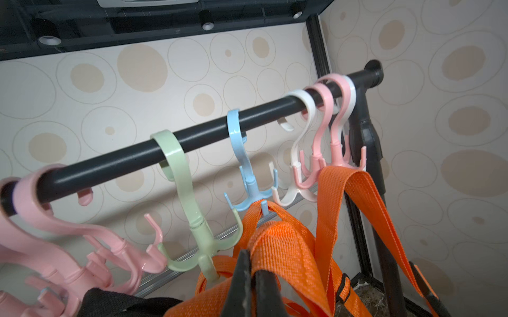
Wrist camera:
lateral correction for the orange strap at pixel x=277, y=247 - right
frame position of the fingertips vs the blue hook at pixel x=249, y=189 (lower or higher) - lower
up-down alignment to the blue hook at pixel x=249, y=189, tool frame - 0.03 m down
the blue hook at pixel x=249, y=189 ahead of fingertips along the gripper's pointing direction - 0.09 m
